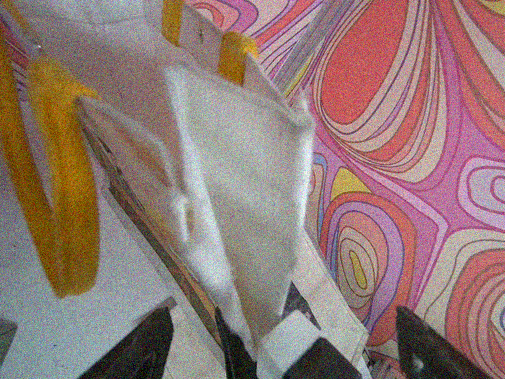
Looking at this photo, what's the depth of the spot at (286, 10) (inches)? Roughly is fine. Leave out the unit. 20
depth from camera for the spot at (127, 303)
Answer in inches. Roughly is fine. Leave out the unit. 14
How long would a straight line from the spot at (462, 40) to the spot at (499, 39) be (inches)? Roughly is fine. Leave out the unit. 2
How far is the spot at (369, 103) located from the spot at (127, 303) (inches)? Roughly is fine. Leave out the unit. 23
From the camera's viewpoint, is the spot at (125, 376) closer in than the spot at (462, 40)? Yep
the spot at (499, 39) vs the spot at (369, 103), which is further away spot at (369, 103)
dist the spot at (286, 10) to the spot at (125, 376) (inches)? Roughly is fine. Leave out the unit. 24
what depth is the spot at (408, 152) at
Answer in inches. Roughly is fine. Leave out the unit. 17
